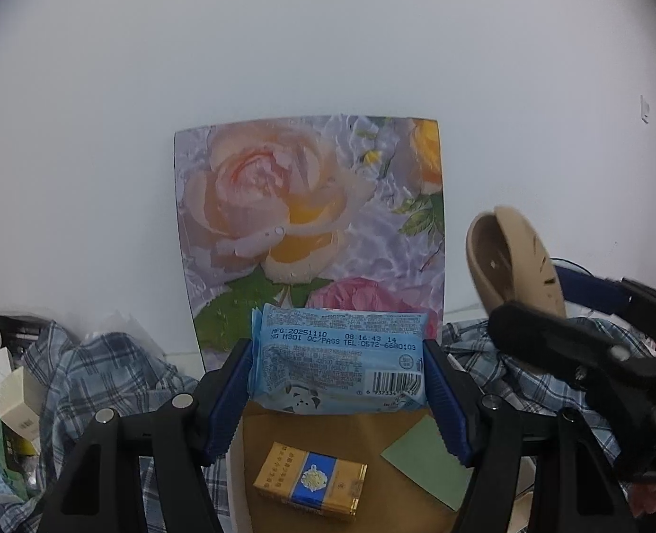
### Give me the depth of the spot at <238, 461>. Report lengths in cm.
19.9 centimeters, roughly.

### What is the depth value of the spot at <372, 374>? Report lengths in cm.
It's 9.6 centimeters away.

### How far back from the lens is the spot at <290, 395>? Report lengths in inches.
4.0 inches or so.

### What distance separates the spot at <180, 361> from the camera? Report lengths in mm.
Around 354 millimeters.

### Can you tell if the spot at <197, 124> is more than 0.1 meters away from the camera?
Yes.

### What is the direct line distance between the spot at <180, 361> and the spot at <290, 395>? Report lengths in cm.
Roughly 32.8 centimeters in a straight line.

